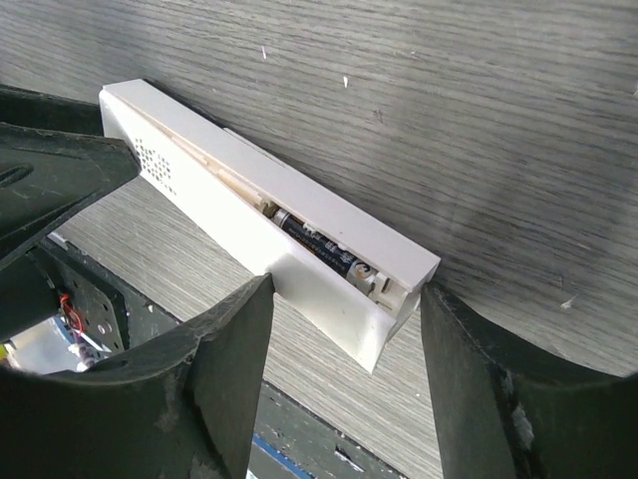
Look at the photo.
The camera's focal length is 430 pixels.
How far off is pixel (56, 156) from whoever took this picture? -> around 160 millimeters
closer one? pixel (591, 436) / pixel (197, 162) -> pixel (591, 436)
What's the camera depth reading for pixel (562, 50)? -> around 96 millimeters
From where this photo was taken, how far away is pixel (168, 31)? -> around 178 millimeters
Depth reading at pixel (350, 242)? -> around 132 millimeters
